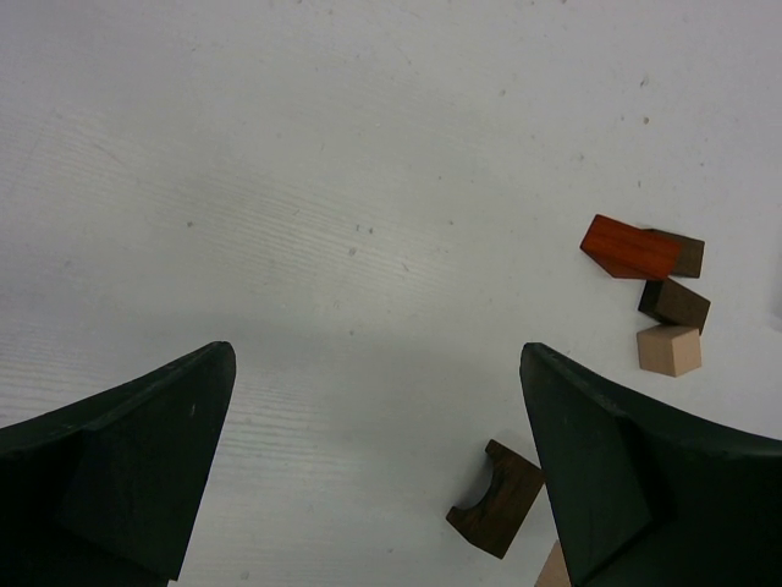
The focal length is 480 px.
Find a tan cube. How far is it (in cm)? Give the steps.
Position in the image: (668, 350)
Edges: (668, 325), (668, 376)
Span in the image = 376 - 325 = 51 px
True span ≈ 3.7 cm
Distance = focal length * true span / span in the image = 480 * 3.7 / 51 = 34.8 cm
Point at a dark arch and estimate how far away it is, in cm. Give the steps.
Position in the image: (495, 499)
Edges: (470, 543), (520, 457)
Span in the image = sqrt((520 - 470)^2 + (543 - 457)^2) = 99 px
True span ≈ 6.1 cm
Distance = focal length * true span / span in the image = 480 * 6.1 / 99 = 29.6 cm
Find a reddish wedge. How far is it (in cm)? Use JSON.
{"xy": [629, 248], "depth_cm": 32.5}
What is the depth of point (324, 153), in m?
0.260
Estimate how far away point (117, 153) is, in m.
0.221
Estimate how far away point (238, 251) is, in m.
0.245
